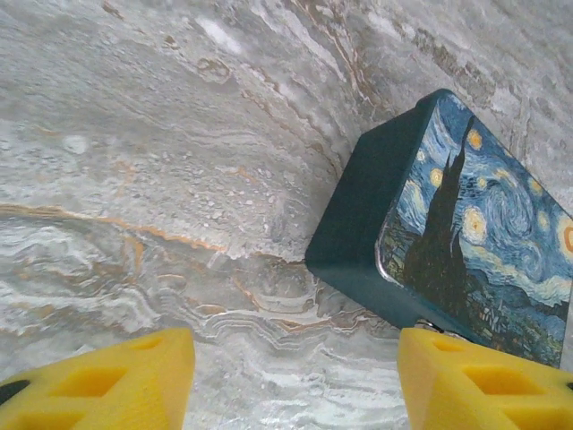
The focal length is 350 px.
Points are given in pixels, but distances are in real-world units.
**Question:** What's the length of the vector from the spot at pixel (160, 124) to the spot at pixel (246, 110)? Roughly is fine.
**Answer:** roughly 6 cm

**Question:** Which is the more faraway one, the spot at pixel (126, 130) or the spot at pixel (246, 110)?
**Answer:** the spot at pixel (246, 110)

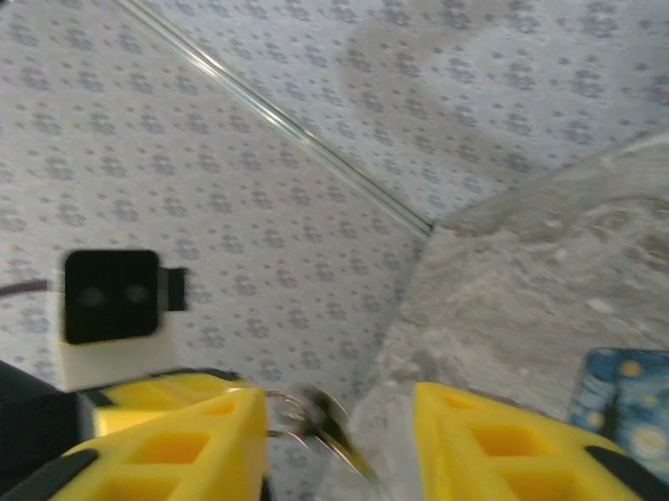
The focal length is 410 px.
**Question:** What's the length of the vector from the spot at pixel (115, 134) to the spot at pixel (564, 405)? Roughly is fine.
**Answer:** roughly 84 cm

**Question:** Which is the more faraway one, the spot at pixel (564, 405) or the spot at pixel (58, 143)?
**Answer:** the spot at pixel (58, 143)

